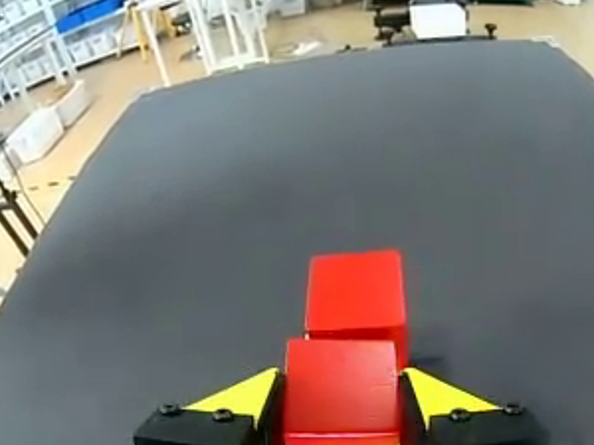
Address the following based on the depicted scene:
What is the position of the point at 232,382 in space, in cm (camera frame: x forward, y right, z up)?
(24.2, -4.1, -9.8)

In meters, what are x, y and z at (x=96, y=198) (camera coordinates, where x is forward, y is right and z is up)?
(0.438, -0.230, 0.026)

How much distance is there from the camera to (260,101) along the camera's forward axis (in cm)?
51.7

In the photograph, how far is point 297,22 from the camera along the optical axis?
11.227 feet

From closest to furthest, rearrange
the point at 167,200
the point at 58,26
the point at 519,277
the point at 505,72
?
the point at 519,277, the point at 167,200, the point at 505,72, the point at 58,26

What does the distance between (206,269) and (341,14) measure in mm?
3621

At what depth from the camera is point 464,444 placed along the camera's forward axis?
0.213 feet

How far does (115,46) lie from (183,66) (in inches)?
57.09

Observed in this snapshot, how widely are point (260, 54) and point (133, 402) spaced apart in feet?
9.73

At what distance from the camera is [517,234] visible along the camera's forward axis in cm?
27.6

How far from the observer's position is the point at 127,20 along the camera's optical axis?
377.4cm

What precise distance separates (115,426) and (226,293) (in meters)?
0.12

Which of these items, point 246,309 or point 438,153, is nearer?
point 246,309

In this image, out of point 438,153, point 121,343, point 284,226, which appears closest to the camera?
point 121,343

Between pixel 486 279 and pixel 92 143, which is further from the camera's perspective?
pixel 92 143

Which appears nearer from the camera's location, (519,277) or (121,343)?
(519,277)

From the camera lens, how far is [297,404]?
97 millimetres

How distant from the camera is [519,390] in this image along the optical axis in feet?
0.64

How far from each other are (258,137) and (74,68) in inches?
186.06

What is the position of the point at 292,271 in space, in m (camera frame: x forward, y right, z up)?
(0.298, -0.004, -0.035)

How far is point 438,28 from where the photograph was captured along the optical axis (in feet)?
7.01

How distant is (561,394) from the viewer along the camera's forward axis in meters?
0.18

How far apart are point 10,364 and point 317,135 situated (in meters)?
0.37
